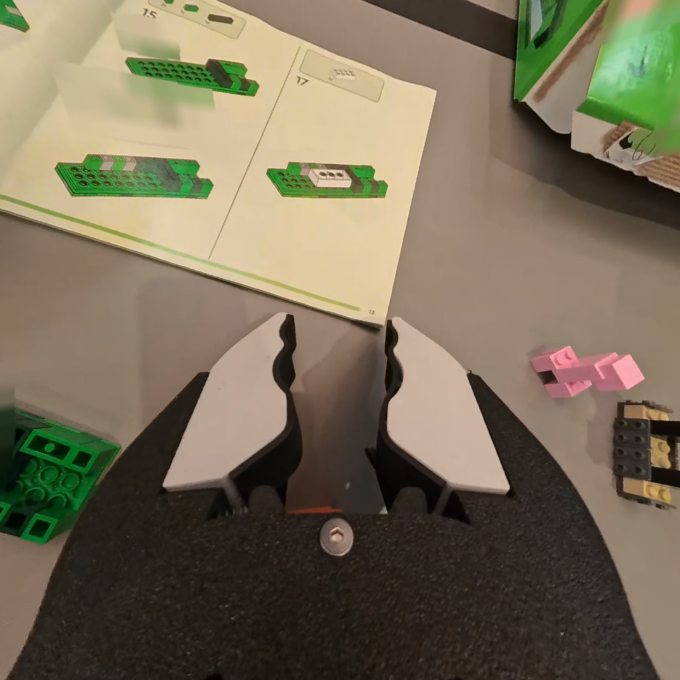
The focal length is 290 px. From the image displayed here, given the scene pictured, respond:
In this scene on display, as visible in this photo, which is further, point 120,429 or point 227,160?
point 227,160

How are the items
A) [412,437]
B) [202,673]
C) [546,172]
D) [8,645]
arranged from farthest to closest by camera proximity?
[546,172] → [8,645] → [412,437] → [202,673]

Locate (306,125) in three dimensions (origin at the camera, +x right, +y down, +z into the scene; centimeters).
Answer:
(-2.0, -13.1, 17.5)

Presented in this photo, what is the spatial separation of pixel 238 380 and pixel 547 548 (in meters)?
0.082

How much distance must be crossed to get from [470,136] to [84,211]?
0.239 metres

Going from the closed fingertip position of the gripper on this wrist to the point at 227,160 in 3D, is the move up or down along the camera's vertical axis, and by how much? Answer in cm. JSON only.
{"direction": "up", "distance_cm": 9.1}

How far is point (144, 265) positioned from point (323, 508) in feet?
0.477

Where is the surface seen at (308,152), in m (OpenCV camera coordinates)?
(-0.019, -0.112, 0.171)

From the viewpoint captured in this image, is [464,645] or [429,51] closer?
[464,645]

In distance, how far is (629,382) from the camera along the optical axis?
13.1 centimetres

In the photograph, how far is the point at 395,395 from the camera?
8.4cm

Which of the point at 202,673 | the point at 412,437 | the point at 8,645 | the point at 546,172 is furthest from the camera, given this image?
the point at 546,172

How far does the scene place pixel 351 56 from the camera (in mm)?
196

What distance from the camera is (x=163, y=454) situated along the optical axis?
67mm

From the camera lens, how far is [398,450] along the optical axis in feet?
0.224

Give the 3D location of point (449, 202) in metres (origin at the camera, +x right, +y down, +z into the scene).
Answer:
(0.070, -0.089, 0.184)

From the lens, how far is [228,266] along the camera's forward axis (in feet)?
0.481

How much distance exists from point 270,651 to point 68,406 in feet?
0.448

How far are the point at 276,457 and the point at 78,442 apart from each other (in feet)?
0.306

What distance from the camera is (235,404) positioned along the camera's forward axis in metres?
0.080

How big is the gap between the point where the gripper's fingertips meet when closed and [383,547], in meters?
0.106

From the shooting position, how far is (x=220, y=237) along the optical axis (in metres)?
0.149

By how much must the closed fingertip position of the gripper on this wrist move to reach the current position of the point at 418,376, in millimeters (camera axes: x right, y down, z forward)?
(25, 21, -53)

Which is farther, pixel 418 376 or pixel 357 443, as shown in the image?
pixel 357 443

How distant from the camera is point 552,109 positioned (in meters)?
0.198

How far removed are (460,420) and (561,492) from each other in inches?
0.95

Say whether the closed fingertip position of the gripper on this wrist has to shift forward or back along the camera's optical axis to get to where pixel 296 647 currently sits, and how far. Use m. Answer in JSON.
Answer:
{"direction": "back", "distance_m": 0.105}
